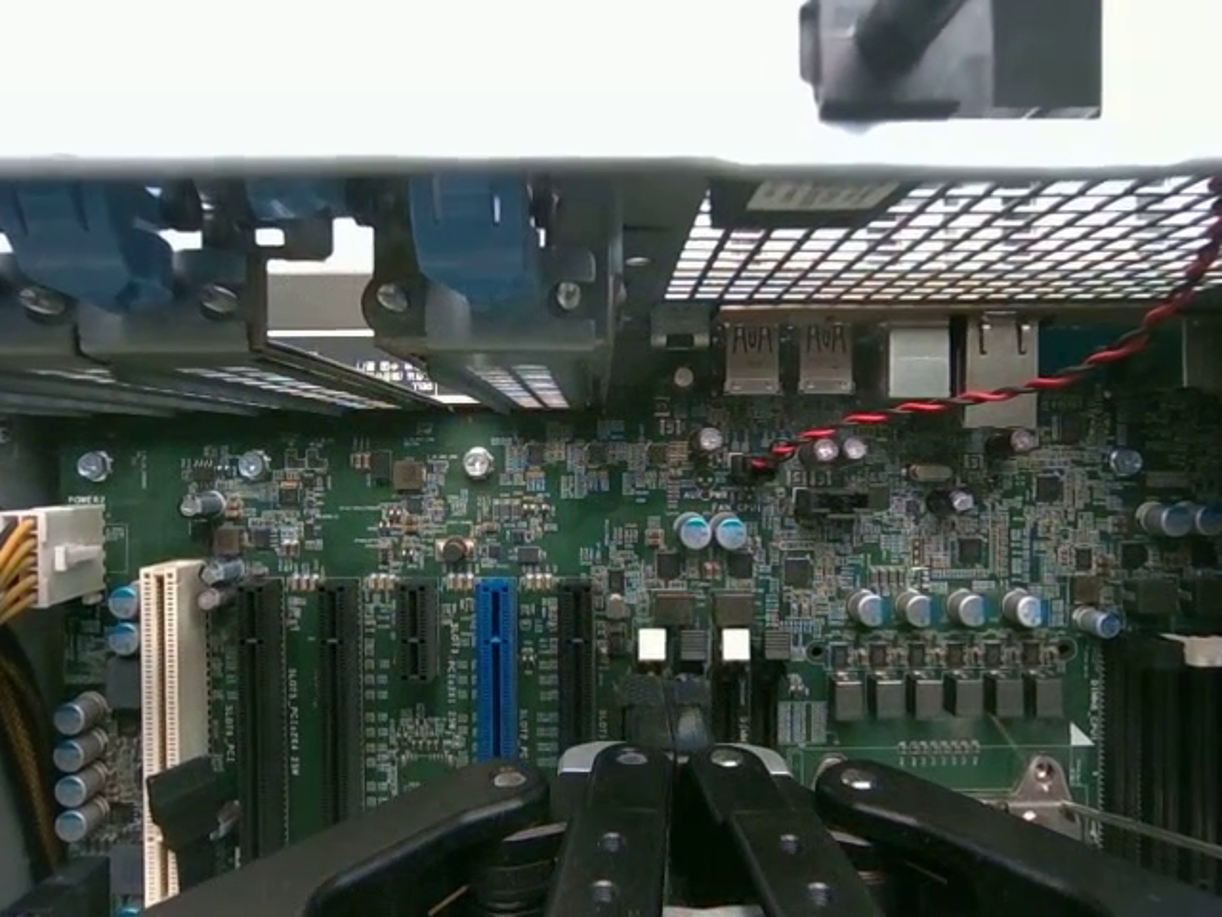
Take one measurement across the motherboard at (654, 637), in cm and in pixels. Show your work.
True size ≈ 28.6 cm
Edge pixels: (68, 665), (1143, 614)
Size in pixels = √((1143 - 68)² + (665 - 614)²) = 1076 px
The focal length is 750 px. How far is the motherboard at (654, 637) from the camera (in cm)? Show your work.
Distance from the camera = focal length × true size / size in pixels = 750 × 28.6 / 1076 = 19.9 cm
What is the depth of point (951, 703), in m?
0.19
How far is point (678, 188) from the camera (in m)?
0.09
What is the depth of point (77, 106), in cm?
4.6
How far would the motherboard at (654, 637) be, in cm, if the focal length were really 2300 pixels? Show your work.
Distance from the camera = focal length × true size / size in pixels = 2300 × 28.6 / 1076 = 61.1 cm
